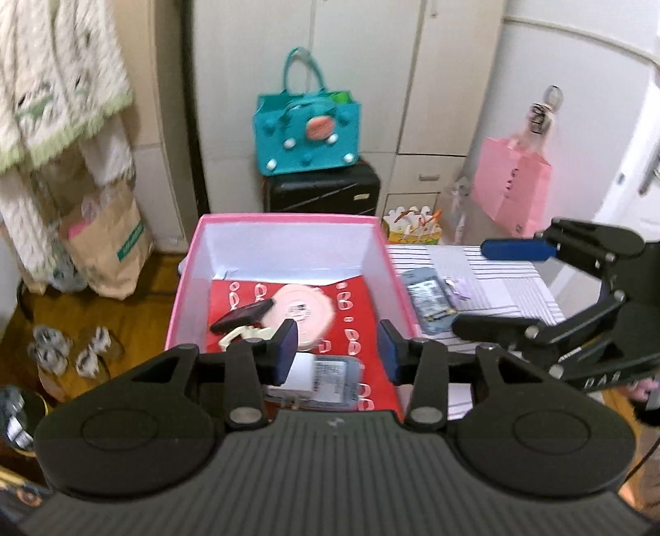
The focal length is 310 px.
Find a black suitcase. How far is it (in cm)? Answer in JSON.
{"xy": [322, 193], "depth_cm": 88.5}
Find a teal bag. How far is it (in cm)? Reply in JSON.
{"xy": [307, 132], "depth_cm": 76.7}
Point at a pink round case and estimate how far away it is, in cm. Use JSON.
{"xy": [303, 311], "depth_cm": 33.2}
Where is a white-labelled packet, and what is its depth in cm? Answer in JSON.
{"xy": [326, 377], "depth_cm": 28.7}
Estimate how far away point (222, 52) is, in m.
0.716
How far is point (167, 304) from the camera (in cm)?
111.0
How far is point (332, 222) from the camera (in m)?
0.353
